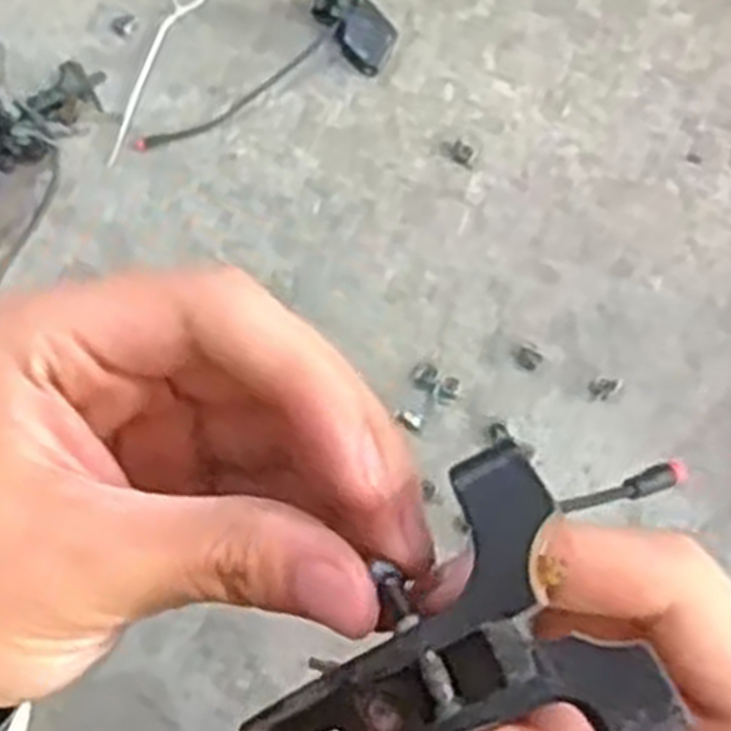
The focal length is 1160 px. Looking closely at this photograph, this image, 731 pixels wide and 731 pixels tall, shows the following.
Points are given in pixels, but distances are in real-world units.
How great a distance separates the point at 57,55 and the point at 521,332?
17.20 inches

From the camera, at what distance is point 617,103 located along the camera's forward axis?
3.219ft

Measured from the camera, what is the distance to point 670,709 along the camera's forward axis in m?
0.172

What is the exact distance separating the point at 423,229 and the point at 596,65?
20.4 cm

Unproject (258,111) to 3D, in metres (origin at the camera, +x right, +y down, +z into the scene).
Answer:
(-0.088, -0.203, 0.941)

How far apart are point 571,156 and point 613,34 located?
4.56 inches

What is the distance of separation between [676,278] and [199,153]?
38.5 centimetres

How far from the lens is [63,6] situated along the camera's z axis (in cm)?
95.5

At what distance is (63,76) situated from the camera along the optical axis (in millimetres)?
923

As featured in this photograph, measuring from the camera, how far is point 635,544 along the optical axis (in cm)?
19.9

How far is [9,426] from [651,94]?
2.834 ft

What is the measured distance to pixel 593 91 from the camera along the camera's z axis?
0.982m

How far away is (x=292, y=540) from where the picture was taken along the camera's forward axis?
19.4cm

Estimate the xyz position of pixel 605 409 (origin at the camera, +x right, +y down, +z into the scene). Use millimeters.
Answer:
(177, 35, 906)

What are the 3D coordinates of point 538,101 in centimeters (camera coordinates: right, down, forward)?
(13.5, -21.1, 97.2)

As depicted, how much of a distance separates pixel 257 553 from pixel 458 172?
2.560 ft

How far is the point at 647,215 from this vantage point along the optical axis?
0.956 m

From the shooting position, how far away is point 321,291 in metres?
0.905
